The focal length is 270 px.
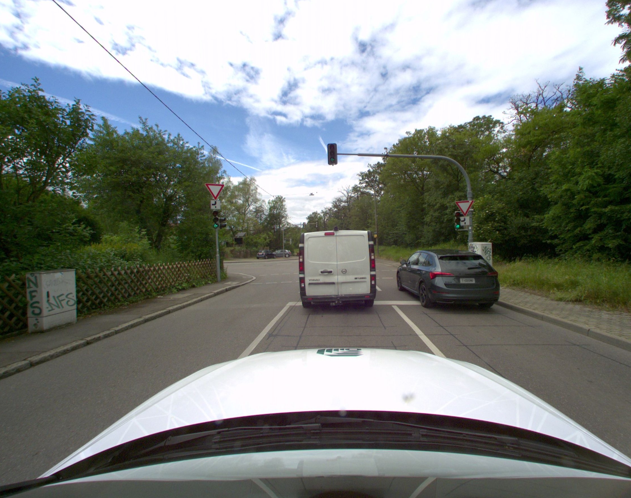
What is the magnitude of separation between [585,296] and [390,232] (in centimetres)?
3063

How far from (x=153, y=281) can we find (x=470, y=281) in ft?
29.8

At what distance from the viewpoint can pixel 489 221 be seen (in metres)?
15.3

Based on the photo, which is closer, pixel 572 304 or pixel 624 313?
pixel 624 313

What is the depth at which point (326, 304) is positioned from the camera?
6105mm

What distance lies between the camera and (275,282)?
1273cm

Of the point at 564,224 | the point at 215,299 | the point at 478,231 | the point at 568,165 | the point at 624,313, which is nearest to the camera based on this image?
the point at 624,313

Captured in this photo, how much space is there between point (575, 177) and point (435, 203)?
10.2 m

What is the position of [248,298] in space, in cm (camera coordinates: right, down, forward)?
(-209, 156, 883)

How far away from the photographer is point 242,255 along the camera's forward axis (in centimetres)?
4333

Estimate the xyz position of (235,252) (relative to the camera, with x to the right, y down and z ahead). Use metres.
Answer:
(-12.21, 0.45, 43.44)

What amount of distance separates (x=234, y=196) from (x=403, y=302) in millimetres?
57717

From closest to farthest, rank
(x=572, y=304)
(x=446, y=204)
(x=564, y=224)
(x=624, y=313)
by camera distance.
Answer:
1. (x=624, y=313)
2. (x=572, y=304)
3. (x=564, y=224)
4. (x=446, y=204)

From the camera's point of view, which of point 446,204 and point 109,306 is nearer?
point 109,306

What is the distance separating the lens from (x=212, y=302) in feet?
28.0

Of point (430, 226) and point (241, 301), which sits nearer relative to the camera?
point (241, 301)

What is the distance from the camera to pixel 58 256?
23.5 ft

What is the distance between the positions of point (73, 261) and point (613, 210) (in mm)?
16363

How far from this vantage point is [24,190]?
7.25m

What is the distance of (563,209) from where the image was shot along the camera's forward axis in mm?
11071

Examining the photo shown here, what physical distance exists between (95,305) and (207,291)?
330 centimetres

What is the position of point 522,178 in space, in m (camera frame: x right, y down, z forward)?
(11.81, -3.95, 14.63)

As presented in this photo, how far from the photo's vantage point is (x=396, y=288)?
382 inches
